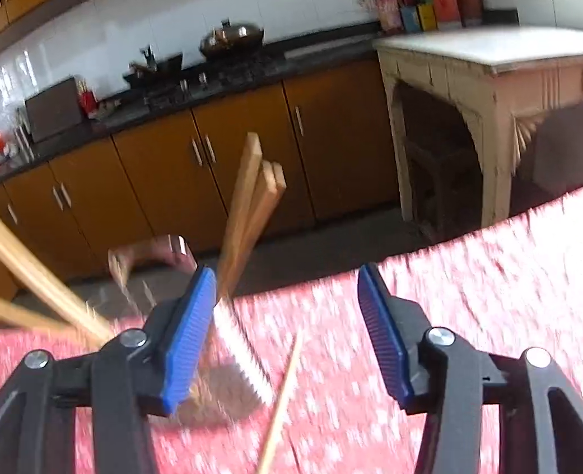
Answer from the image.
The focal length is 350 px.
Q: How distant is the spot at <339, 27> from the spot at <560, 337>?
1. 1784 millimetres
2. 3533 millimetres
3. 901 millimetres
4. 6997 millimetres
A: 1. 1784 millimetres
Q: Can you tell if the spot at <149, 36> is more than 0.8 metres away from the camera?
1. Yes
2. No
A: 1. Yes
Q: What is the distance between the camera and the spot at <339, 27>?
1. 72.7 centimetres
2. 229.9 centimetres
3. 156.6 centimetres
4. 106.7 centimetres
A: 3. 156.6 centimetres
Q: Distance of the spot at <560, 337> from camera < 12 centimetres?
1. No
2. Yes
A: 1. No
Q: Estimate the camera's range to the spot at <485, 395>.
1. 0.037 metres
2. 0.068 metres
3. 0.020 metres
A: 2. 0.068 metres
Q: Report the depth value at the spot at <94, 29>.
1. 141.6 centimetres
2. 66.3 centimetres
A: 1. 141.6 centimetres
